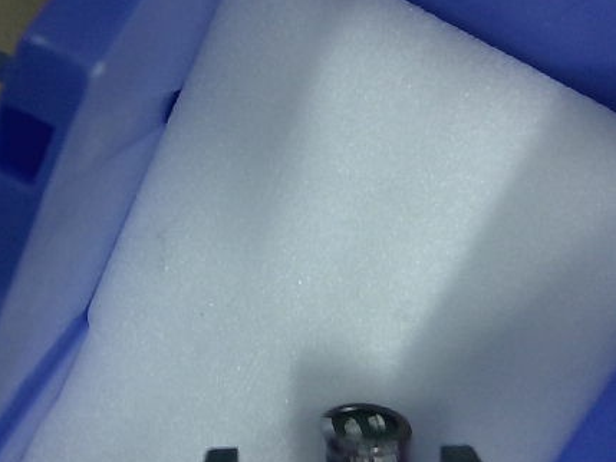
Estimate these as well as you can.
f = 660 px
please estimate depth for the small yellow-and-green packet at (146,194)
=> Not in this picture
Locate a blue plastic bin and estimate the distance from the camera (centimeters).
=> (55,137), 12.7 centimeters
